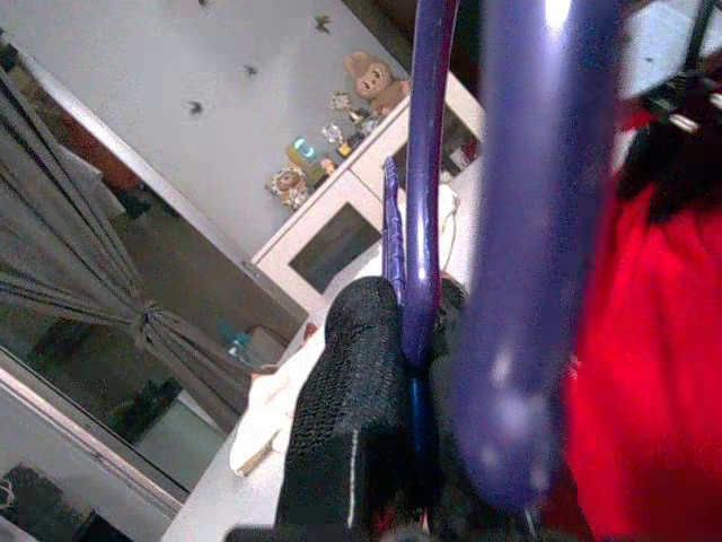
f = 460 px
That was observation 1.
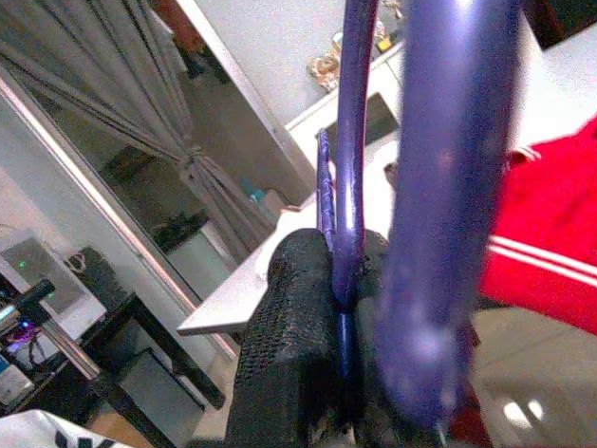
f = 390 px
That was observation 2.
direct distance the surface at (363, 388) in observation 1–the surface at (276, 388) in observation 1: 618 millimeters
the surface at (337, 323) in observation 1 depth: 78 millimeters
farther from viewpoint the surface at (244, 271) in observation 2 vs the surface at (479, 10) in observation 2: the surface at (244, 271) in observation 2
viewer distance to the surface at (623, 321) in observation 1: 244 millimeters
